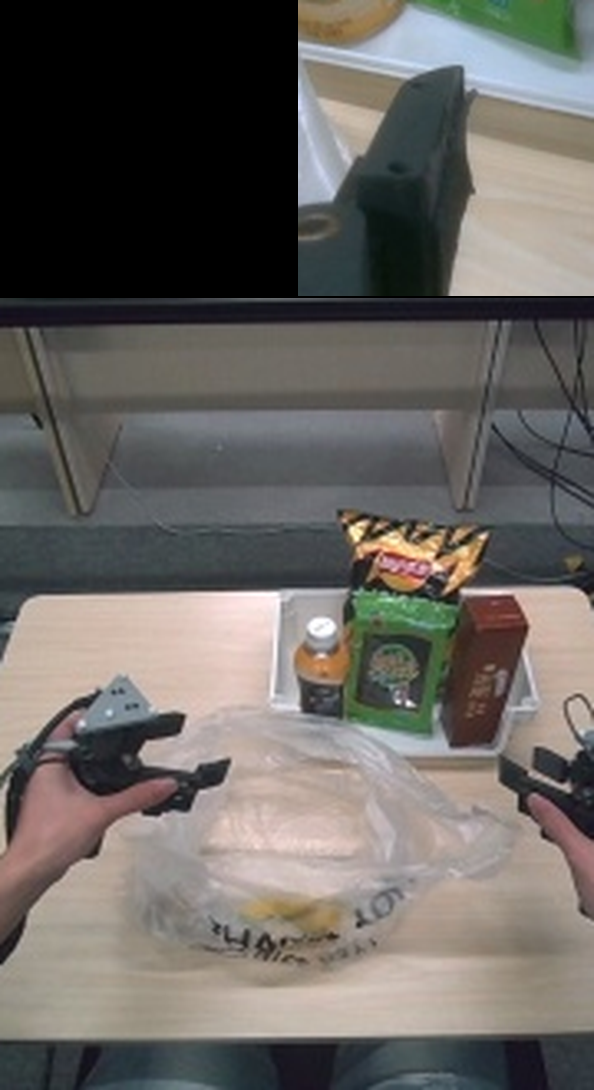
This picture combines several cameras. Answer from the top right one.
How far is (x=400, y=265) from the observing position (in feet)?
0.25

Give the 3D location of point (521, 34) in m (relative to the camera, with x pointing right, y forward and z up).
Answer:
(0.035, 0.289, 0.052)

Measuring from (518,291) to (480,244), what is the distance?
2.4 centimetres

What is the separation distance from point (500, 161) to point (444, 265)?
18.4 centimetres

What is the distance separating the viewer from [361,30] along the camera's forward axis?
0.32 meters

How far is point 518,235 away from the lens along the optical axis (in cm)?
24.2

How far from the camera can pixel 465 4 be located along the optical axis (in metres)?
0.30

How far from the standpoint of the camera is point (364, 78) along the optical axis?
0.955 feet

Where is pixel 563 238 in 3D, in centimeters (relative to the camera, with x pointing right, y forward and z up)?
(4.3, 23.6, -3.3)

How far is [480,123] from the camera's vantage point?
271 millimetres

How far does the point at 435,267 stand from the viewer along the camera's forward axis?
0.257 feet

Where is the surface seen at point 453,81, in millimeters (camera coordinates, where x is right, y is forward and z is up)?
(1, 100, 10)

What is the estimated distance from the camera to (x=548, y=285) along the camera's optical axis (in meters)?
0.23

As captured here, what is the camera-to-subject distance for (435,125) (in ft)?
0.28

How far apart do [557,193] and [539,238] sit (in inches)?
0.78
